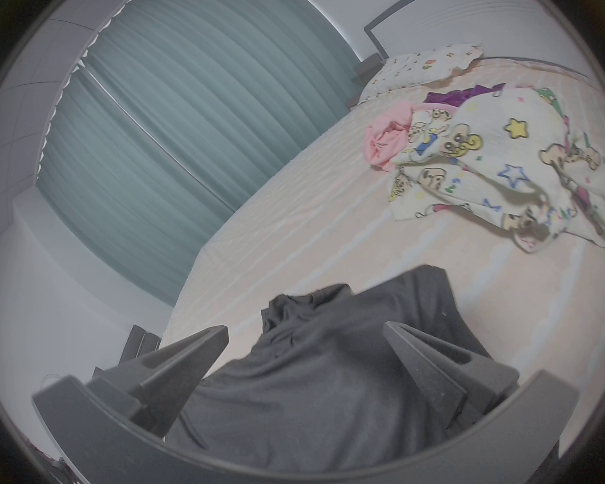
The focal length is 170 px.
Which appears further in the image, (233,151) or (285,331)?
(233,151)

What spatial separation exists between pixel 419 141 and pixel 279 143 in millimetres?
1287

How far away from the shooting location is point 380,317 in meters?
0.138

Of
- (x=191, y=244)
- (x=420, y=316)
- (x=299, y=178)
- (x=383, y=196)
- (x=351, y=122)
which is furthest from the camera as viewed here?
(x=191, y=244)

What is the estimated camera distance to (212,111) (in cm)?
98.7

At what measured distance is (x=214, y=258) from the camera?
72.2 cm

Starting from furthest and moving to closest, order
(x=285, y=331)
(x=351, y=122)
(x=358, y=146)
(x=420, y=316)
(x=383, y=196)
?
(x=351, y=122), (x=358, y=146), (x=383, y=196), (x=285, y=331), (x=420, y=316)

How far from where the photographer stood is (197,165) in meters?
1.167

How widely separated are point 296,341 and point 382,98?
100.7cm

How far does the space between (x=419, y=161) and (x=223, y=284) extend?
0.520m

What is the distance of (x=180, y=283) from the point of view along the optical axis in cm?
175.5

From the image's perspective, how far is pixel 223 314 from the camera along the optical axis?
0.351 metres

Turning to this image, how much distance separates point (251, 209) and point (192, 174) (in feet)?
2.806

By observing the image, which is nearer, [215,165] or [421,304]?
[421,304]

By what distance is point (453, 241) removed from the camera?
14.8 cm

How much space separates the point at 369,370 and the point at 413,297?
0.071 m

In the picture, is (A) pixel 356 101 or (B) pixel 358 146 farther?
(A) pixel 356 101

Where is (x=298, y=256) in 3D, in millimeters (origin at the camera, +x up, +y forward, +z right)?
(-27, 315, -6)

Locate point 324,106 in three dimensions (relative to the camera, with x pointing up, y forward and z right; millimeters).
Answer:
(1096, 1150, 183)

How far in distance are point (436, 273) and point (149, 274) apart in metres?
2.451

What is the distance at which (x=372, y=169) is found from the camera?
33.2 centimetres

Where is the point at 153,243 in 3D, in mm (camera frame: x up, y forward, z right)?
(-18, 1427, -1566)

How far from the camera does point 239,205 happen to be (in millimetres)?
1421
